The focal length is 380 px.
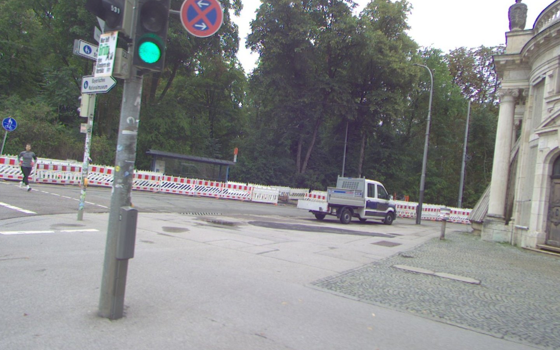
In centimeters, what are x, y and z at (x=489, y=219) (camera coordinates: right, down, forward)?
(846, 174, 1522)

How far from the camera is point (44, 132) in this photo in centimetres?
2519

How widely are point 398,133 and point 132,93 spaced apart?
146ft

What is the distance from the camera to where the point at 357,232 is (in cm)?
1464

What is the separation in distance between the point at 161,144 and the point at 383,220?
19255 mm

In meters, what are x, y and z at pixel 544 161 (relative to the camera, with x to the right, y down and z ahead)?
(8.83, -0.43, 12.62)

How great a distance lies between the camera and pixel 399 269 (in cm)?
777

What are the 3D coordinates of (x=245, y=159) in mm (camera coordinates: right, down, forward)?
(-3161, -1323, 34862)

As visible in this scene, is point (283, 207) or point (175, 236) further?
point (283, 207)

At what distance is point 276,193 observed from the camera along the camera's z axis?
27.5 m

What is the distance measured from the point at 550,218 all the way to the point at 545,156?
6.43ft

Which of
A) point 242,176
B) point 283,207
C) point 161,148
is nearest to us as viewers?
point 283,207

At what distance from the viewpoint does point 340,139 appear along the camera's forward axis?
49.8m

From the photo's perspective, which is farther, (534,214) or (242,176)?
(242,176)

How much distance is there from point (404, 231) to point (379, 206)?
10.8 ft

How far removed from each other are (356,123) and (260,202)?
16.5m

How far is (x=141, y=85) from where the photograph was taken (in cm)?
374

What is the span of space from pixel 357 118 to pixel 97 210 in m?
29.7

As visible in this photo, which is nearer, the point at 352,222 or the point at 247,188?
the point at 352,222

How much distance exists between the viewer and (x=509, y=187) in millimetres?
16735

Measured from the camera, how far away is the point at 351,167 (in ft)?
130

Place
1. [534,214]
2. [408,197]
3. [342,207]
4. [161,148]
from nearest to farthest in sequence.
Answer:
1. [534,214]
2. [342,207]
3. [161,148]
4. [408,197]

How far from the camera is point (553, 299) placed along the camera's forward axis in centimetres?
642
